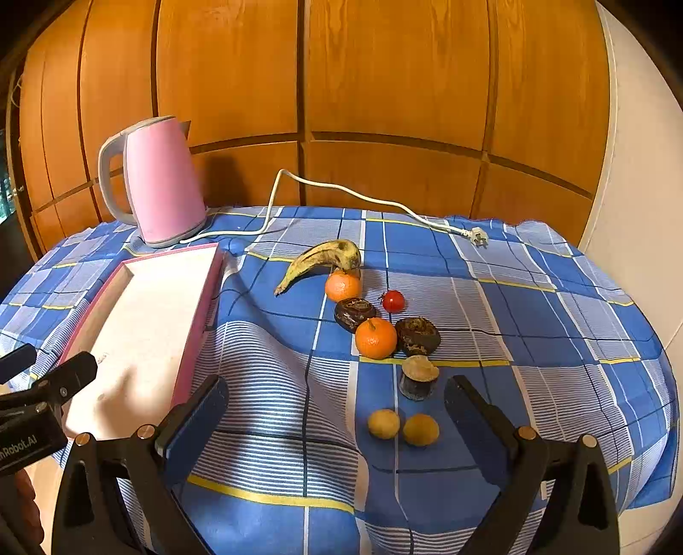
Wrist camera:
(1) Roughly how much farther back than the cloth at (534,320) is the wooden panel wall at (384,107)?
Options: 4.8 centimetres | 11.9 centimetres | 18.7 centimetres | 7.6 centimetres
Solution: 11.9 centimetres
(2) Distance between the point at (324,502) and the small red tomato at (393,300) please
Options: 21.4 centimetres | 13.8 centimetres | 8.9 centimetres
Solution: 21.4 centimetres
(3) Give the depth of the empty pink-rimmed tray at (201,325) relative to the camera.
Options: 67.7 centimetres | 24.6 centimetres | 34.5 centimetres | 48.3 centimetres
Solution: 24.6 centimetres
